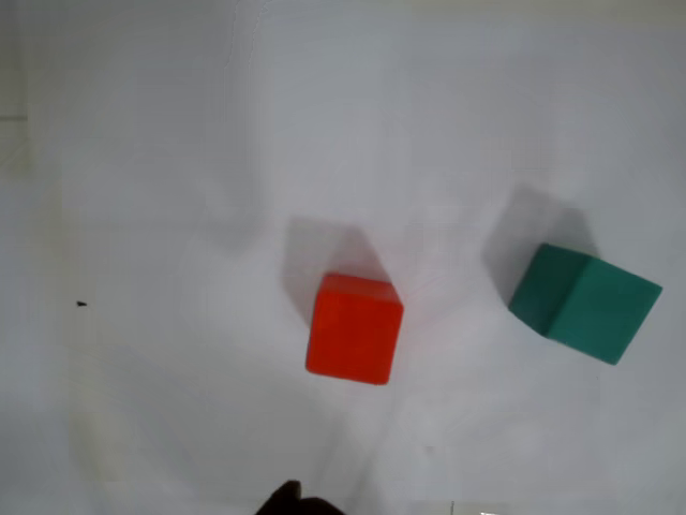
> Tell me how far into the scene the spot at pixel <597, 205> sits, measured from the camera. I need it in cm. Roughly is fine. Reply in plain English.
The spot at pixel <597, 205> sits about 19 cm away.
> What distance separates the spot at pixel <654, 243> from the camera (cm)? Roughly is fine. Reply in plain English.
Estimated at 19 cm.
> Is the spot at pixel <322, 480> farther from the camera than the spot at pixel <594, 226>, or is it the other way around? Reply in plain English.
Probably the spot at pixel <322, 480>.
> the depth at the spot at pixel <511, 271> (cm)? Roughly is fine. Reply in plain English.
Close to 20 cm.
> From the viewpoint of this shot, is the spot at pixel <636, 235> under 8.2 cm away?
nope
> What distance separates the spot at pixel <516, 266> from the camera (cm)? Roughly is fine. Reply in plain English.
About 19 cm from the camera.
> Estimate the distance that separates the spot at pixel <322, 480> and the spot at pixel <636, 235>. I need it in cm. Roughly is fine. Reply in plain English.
Approximately 22 cm.
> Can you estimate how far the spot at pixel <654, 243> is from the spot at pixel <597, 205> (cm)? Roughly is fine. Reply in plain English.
Roughly 4 cm in a straight line.
